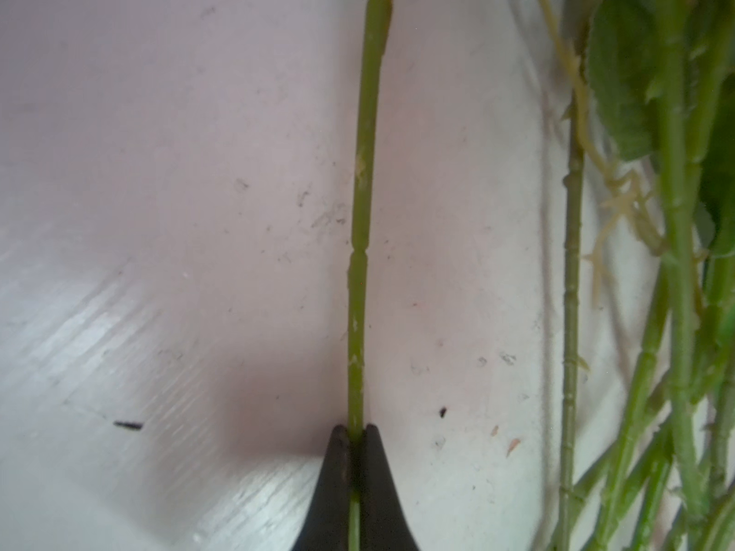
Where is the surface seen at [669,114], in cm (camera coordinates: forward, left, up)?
(8.1, -7.6, 3.8)

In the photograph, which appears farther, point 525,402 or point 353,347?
point 525,402

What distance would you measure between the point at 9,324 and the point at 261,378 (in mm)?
55

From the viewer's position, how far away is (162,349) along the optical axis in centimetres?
7.4

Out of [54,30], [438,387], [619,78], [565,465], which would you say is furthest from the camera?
[565,465]

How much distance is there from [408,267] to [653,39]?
0.259ft

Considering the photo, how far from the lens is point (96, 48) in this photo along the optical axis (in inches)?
2.39

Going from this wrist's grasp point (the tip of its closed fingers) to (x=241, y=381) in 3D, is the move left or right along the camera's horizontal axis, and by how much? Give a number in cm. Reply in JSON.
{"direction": "left", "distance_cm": 2.8}

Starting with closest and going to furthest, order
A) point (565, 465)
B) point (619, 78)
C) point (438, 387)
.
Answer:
point (619, 78) → point (438, 387) → point (565, 465)

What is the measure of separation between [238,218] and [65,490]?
74 millimetres

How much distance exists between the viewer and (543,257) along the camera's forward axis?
4.43 inches

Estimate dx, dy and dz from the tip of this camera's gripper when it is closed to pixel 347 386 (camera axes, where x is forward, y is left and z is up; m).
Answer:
(0.000, 0.000, 0.018)

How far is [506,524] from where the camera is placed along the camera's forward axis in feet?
0.42

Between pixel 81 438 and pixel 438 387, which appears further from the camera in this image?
pixel 438 387

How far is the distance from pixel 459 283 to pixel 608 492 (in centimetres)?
12.6

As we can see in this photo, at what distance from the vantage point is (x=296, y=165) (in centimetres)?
7.9

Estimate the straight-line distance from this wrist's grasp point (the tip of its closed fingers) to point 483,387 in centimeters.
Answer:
5.2

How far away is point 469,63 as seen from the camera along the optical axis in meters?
0.09

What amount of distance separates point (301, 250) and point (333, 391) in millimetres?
42

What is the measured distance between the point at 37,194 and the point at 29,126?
13 millimetres

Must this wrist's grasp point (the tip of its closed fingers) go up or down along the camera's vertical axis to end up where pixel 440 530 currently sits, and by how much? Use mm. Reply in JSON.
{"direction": "down", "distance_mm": 38}

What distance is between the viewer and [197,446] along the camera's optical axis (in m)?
0.08

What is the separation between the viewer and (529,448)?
125 mm

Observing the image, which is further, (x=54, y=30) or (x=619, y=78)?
(x=619, y=78)

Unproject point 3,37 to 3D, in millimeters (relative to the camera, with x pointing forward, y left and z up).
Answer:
(55, 71, 43)

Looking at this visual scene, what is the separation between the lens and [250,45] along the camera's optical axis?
0.07m

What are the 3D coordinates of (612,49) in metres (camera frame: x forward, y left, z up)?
(0.081, -0.062, 0.054)
